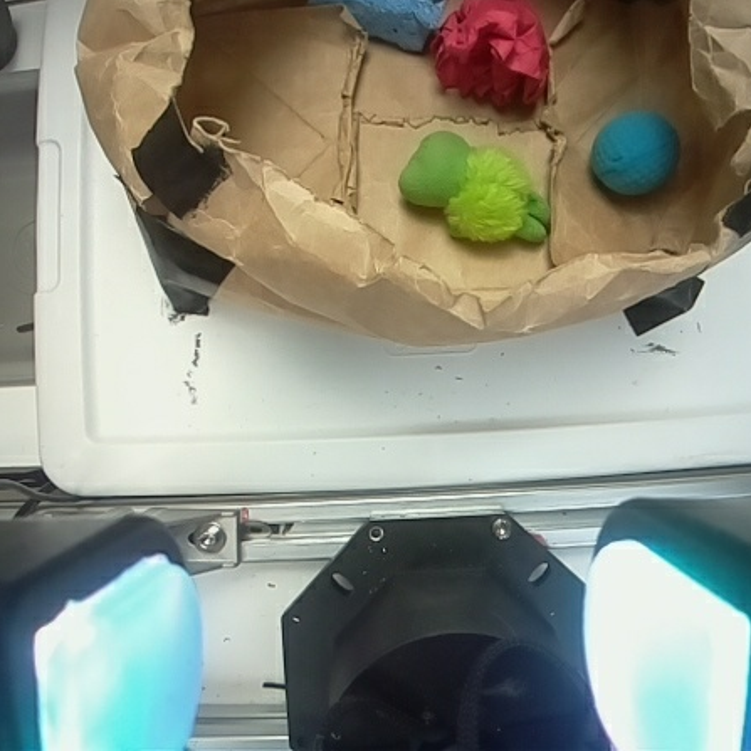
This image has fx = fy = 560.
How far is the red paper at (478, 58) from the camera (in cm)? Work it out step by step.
Physical size ~ 5.4 cm
Opposite edges: (437, 73), (545, 35)
Apparent size = sqrt((545 - 437)**2 + (73 - 35)**2) = 114 px
Depth = focal length * physical size / apparent size = 560 * 5.4 / 114 = 26.5 cm
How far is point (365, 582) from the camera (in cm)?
25.6
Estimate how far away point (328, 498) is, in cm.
27.9
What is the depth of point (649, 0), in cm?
27.0
